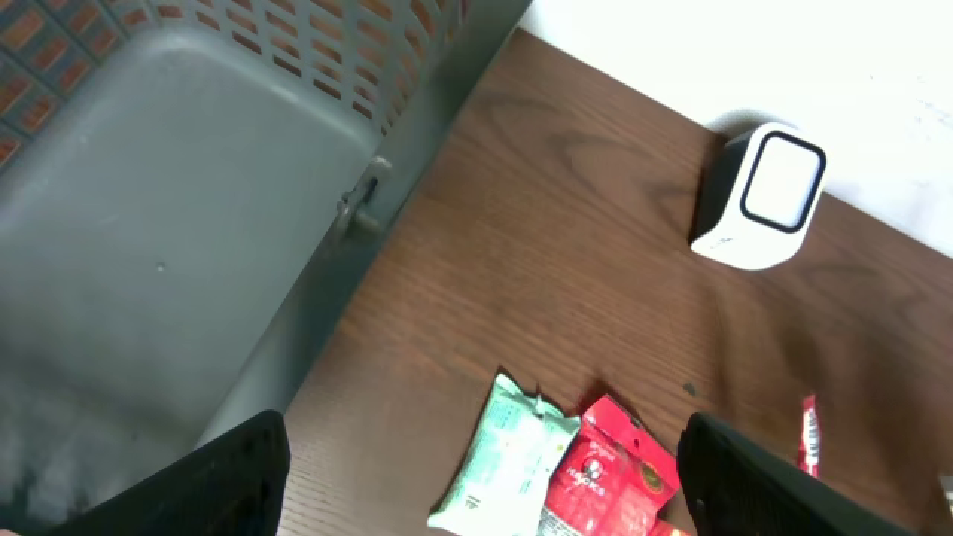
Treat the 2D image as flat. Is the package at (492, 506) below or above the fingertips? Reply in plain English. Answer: The package at (492, 506) appears below the fingertips in the 2D image.
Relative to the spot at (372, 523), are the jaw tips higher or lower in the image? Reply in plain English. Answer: The jaw tips are higher in the image.
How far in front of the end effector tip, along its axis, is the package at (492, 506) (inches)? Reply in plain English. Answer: Close to 7.4 in.
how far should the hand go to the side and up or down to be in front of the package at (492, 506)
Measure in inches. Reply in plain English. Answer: 0.4 in right and 10.4 in down.
